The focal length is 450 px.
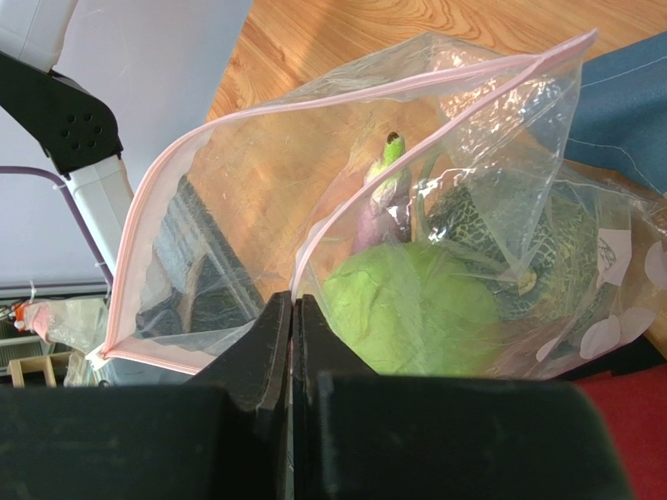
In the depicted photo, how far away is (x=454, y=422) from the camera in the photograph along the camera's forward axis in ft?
0.107

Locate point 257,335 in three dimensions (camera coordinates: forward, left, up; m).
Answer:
(0.103, 0.018, -0.020)

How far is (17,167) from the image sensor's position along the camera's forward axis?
618 millimetres

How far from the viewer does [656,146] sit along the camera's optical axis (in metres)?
0.235

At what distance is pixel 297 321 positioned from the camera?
0.378 feet

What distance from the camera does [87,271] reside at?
840 mm

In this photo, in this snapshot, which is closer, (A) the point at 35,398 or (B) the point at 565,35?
(A) the point at 35,398

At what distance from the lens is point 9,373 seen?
3.663 m

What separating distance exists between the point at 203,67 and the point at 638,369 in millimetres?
662

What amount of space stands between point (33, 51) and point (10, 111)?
0.167ft

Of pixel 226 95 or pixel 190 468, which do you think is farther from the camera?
pixel 226 95

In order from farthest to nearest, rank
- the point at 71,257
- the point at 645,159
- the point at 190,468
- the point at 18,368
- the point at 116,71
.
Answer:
1. the point at 18,368
2. the point at 71,257
3. the point at 116,71
4. the point at 645,159
5. the point at 190,468

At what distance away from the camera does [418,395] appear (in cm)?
3.4

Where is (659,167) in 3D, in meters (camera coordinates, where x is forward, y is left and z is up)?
(0.236, -0.161, 0.041)

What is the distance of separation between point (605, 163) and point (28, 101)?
1.326 ft

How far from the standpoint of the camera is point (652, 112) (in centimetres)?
23.0

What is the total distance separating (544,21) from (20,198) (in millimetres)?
737
